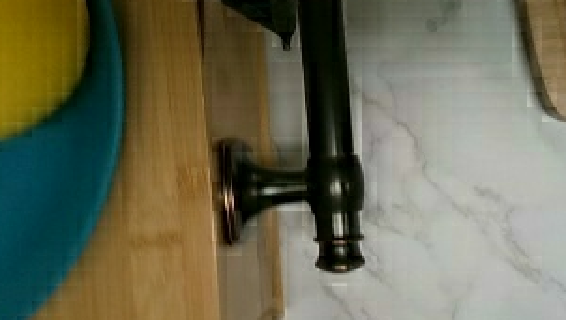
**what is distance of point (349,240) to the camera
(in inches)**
Maybe 10.6 in.

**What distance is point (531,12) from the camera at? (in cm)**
Around 32.0 cm.

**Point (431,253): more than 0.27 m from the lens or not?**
Yes.

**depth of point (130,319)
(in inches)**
9.8 in or so.

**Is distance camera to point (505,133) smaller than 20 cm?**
No.

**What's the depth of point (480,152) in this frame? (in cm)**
Somewhere near 34.5 cm.

